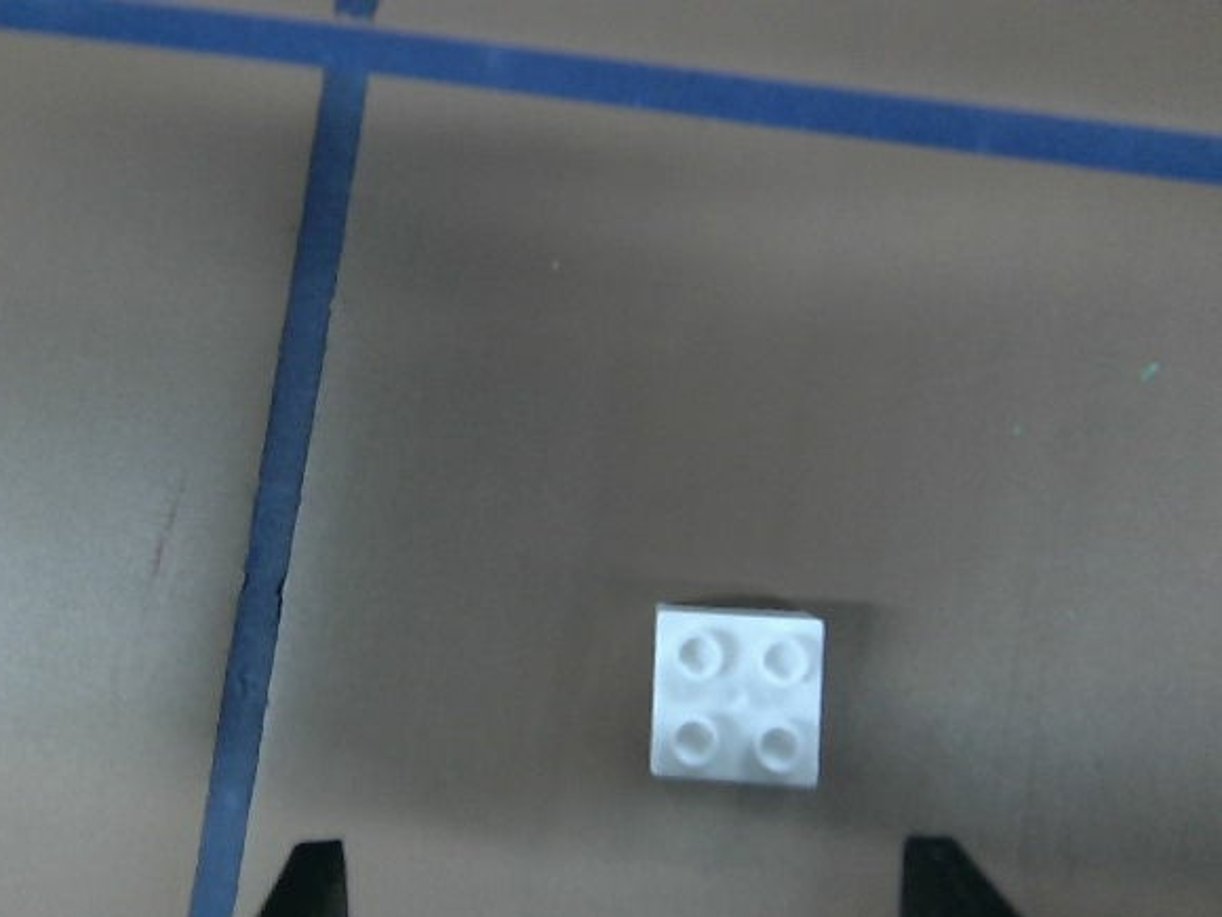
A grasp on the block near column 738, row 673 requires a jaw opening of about 3 cm.
